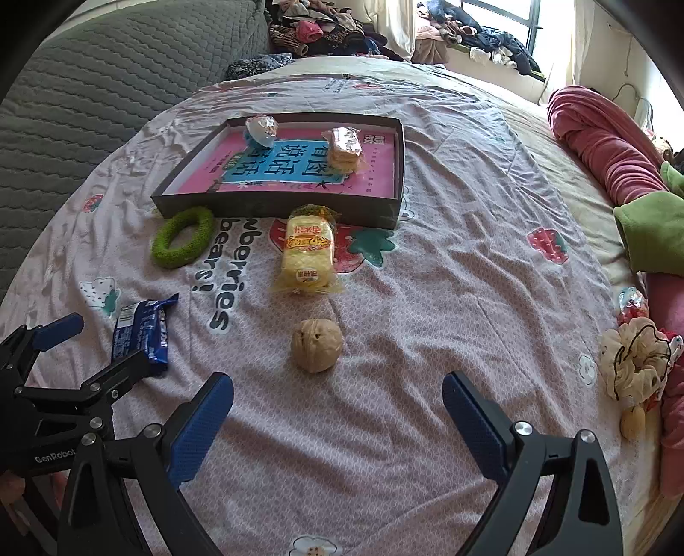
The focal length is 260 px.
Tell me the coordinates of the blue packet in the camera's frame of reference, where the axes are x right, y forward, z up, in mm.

[-161, 167, -20]

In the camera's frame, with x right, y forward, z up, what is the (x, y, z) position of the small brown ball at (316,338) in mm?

[-14, 156, -24]

